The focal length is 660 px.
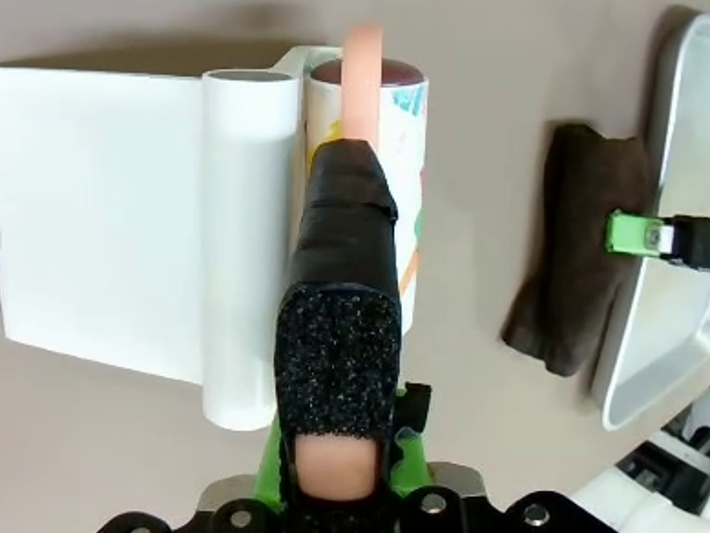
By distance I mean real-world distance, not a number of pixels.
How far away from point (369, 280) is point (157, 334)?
0.129 meters

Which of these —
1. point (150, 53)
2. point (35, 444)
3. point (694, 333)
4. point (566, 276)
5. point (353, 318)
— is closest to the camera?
point (353, 318)

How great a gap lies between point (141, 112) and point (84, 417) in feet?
0.487

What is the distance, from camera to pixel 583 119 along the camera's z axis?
0.405 m

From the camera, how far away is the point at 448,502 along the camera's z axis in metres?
0.107

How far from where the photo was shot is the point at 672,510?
79.6 cm

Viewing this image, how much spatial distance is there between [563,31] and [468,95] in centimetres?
8.8

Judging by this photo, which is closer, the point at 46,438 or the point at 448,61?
the point at 46,438

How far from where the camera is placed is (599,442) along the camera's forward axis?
2.057 ft

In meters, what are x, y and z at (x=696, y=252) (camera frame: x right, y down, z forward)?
(0.210, -0.005, 0.371)

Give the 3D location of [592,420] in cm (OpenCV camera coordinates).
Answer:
(22.6, 14.7, 59.1)

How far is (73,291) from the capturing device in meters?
0.211

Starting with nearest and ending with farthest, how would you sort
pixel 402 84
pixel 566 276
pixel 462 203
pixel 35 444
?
pixel 402 84
pixel 35 444
pixel 462 203
pixel 566 276

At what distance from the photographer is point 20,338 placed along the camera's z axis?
8.86 inches

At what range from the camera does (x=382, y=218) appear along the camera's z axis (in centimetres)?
12.6

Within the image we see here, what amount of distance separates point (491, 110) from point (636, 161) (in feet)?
0.390

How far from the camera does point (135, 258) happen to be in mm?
200

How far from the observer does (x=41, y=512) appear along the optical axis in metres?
0.269

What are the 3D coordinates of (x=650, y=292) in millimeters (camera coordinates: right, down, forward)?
(269, 27, 562)

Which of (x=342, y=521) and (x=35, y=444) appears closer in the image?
(x=342, y=521)

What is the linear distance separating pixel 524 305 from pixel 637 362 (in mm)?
247

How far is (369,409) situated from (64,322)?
15.4cm

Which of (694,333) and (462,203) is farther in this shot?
(694,333)
